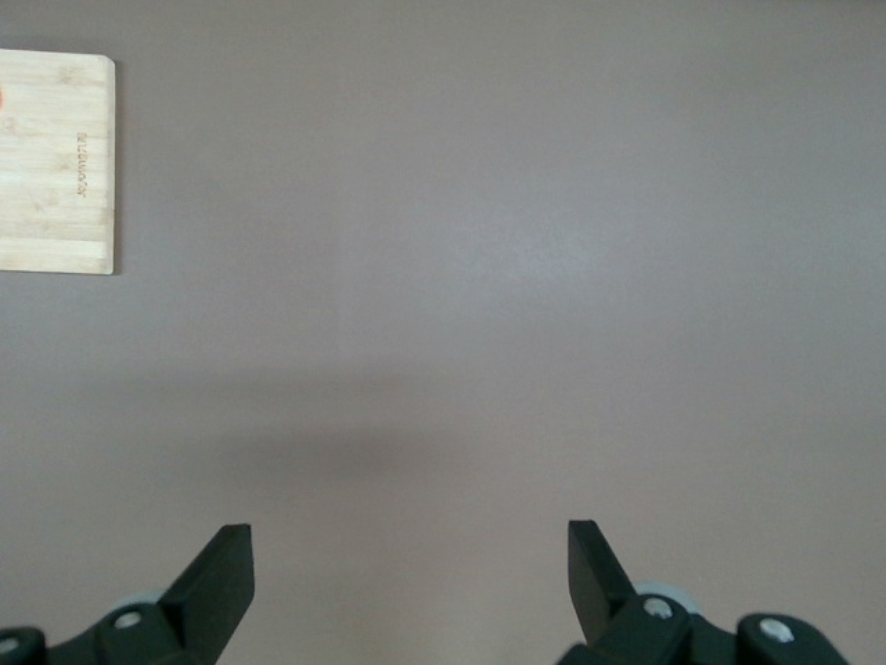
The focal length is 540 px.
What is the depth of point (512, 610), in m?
0.643
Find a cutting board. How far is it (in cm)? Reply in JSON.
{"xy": [57, 96], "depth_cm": 58.4}
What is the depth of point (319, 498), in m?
0.631
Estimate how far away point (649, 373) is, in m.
0.626
